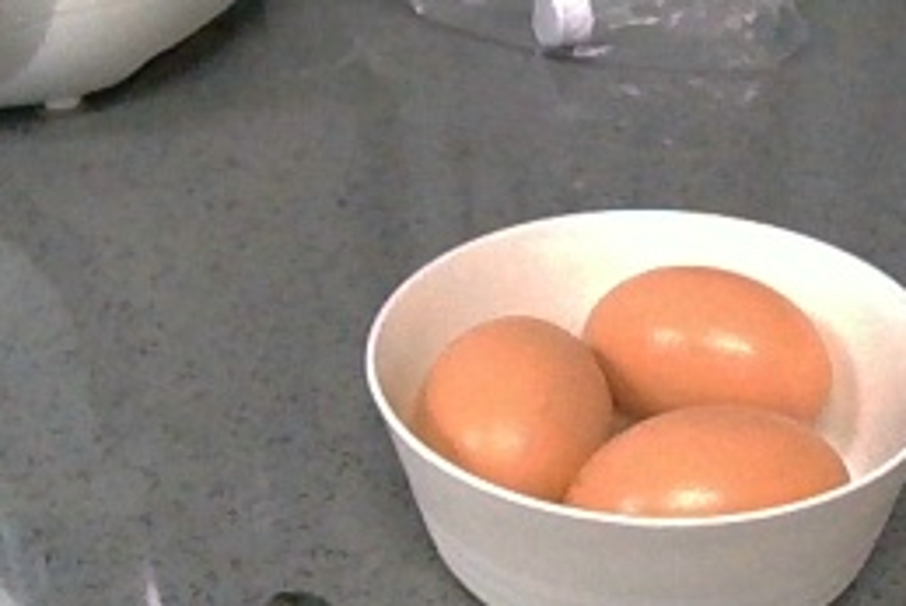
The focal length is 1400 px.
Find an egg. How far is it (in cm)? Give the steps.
Location: (694, 464)
Edges: (579, 475), (829, 447)
Span in pixels = sqrt((829 - 579)**2 + (475 - 447)**2) = 252 px
True span ~ 4.8 cm
Depth = focal length * true span / span in pixels = 1400 * 4.8 / 252 = 26.7 cm
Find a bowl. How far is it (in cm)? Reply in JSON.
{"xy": [617, 586], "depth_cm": 25.1}
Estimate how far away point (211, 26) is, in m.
0.60
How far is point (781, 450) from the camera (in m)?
0.26
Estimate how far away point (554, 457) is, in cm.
27.3
